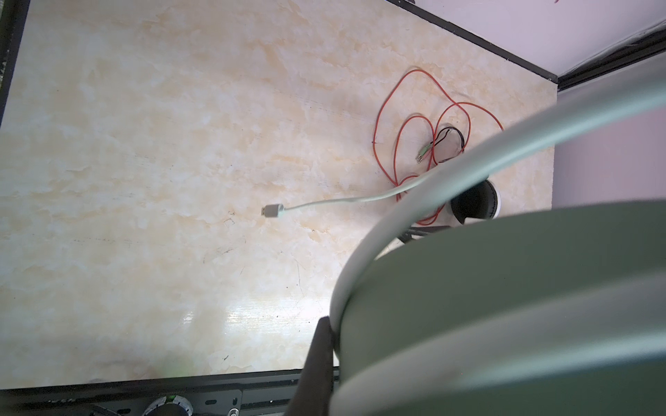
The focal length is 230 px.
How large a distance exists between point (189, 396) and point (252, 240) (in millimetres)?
231

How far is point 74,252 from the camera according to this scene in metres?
0.321

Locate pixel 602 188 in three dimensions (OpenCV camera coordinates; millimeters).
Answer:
(705, -22, 615)

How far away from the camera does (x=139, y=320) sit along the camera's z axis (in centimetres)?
34.3

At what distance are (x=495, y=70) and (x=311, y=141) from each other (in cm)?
52.8

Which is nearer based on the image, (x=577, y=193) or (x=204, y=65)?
(x=204, y=65)

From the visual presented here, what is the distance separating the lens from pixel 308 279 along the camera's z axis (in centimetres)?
42.6

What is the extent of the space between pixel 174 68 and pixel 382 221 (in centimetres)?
44.7

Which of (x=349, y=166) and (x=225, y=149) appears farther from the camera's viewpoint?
(x=349, y=166)

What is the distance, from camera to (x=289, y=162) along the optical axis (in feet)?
1.380

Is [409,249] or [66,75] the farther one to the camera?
[66,75]

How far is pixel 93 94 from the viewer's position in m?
0.333

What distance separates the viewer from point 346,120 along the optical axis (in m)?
0.459

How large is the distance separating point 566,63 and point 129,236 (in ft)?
3.608

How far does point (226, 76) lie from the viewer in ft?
1.284

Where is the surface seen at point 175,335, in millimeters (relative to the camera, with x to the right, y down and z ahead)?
(-247, 197, 356)

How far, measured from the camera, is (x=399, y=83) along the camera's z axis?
50.1 cm

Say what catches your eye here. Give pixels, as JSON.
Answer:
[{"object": "loose orange-red cord", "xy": [396, 119]}]
